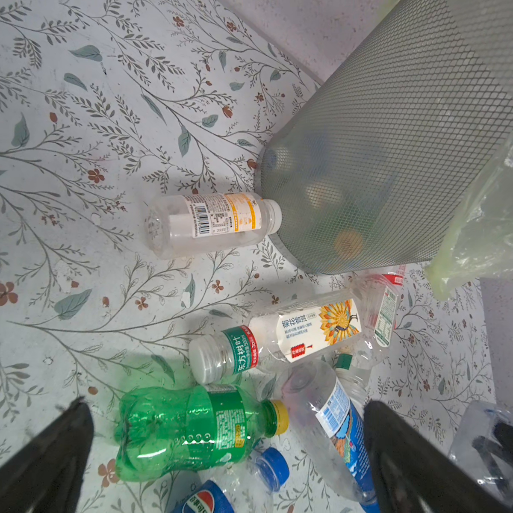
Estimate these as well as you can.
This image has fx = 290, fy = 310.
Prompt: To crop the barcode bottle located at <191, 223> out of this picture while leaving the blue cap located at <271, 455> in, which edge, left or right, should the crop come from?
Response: left

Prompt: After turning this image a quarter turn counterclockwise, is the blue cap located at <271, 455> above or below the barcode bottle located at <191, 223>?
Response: above

